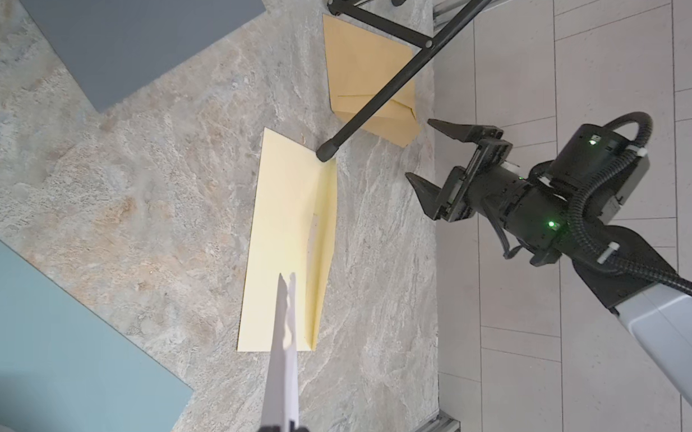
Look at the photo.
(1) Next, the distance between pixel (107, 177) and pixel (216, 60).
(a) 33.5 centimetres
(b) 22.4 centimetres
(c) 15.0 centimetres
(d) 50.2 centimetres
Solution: c
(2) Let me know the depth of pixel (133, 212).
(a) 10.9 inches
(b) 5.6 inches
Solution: a
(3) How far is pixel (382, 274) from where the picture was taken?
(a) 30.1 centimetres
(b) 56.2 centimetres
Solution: b
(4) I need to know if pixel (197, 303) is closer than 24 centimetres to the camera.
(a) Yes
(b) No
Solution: b
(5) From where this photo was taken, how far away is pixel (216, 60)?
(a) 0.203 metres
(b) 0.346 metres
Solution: b
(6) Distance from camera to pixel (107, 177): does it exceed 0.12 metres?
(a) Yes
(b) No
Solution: a
